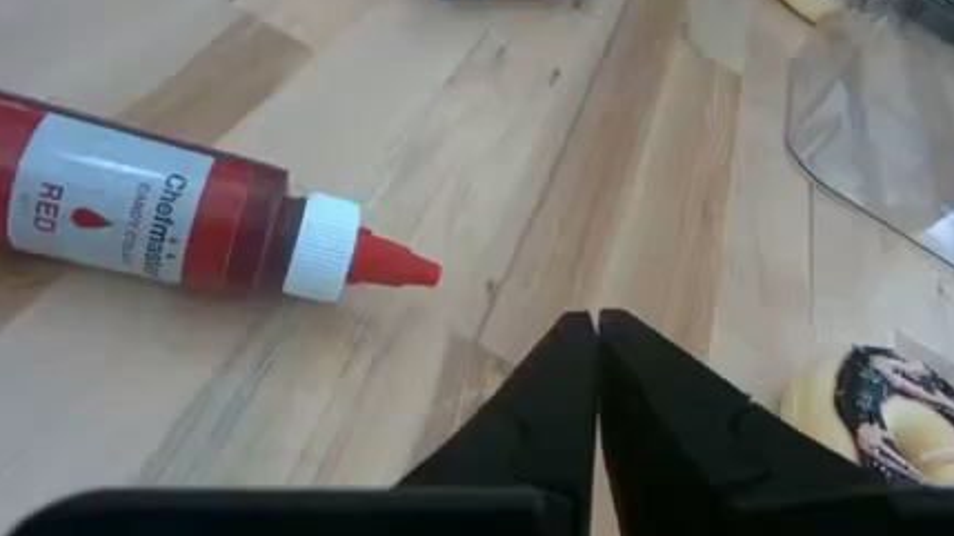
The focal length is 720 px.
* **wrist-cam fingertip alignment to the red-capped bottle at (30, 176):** Left by 12 cm and up by 1 cm
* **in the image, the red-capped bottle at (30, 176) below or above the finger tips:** Above
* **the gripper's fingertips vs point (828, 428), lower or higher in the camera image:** Higher
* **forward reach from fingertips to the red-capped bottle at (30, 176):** 5 cm
